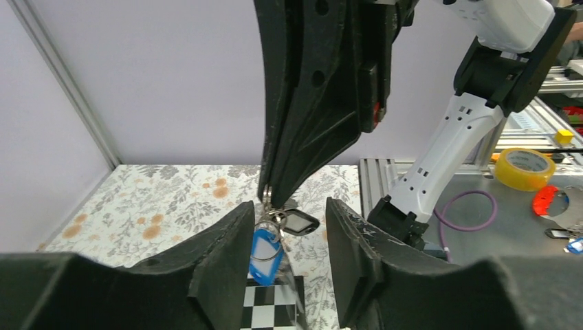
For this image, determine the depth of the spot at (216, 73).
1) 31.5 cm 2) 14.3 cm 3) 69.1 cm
3

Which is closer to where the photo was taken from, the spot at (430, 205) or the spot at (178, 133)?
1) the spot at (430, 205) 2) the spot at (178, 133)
1

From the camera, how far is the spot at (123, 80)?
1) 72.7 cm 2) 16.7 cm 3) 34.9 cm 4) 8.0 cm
1

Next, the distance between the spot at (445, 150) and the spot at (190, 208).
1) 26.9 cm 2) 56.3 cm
2

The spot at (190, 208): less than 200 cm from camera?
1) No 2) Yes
2

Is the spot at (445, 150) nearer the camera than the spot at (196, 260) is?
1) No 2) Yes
1

